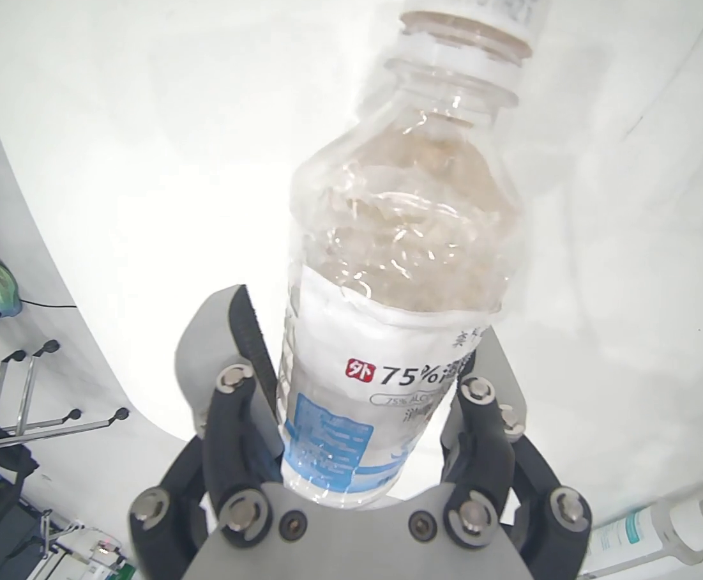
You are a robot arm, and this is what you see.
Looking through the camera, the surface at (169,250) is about 6.1 inches away.
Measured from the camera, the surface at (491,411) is 3.3 inches away.
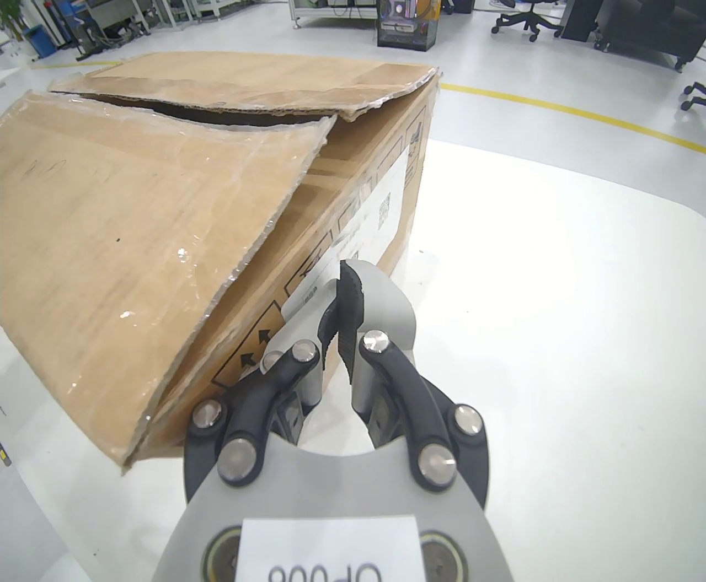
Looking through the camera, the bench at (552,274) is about 9.9 inches away.
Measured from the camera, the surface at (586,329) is 8.6 inches away.
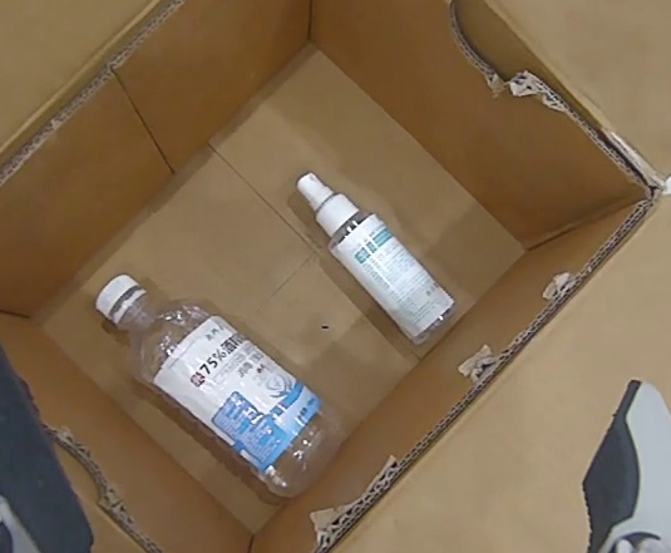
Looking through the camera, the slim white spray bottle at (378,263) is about 16.0 inches away.
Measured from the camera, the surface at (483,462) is 10.3 inches away.
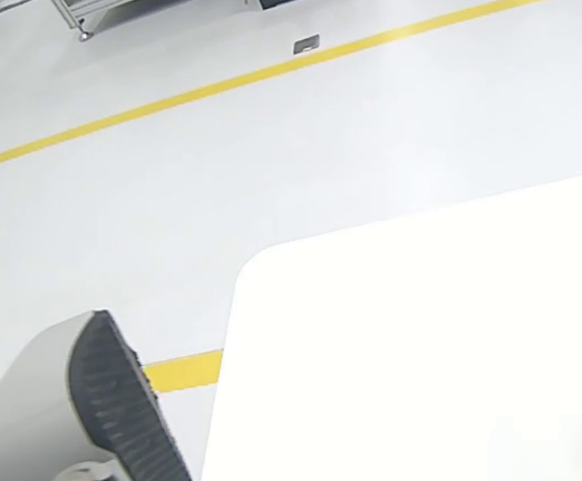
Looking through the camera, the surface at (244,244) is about 66.4 inches away.
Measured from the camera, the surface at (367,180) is 66.6 inches away.
